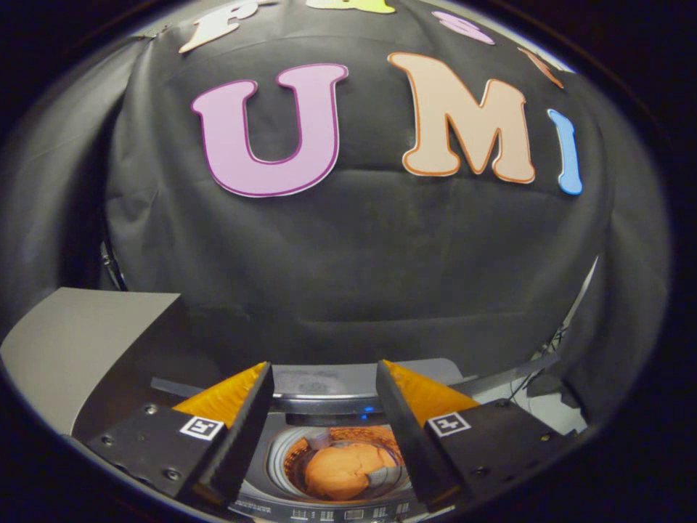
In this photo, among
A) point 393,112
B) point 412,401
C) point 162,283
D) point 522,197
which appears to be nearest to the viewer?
point 412,401

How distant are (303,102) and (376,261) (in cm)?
32.3

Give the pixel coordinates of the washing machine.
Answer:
(324, 396)

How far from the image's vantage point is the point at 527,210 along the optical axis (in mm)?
363

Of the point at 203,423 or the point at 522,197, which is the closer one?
the point at 203,423

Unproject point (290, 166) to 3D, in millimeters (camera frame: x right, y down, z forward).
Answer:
(-87, -168, 332)

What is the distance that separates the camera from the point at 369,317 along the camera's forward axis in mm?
461

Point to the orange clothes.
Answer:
[343, 468]

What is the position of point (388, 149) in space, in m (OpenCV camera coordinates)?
(0.063, -0.191, 0.317)

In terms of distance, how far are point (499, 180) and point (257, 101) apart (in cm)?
43.2

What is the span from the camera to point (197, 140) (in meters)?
0.307

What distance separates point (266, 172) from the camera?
1.103 ft

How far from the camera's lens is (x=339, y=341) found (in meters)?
0.482

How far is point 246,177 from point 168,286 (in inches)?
13.46

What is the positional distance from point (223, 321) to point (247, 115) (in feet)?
1.561

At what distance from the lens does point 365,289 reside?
1.417 feet

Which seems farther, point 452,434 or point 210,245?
point 210,245

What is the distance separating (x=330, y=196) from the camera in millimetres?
355

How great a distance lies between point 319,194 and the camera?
0.354m
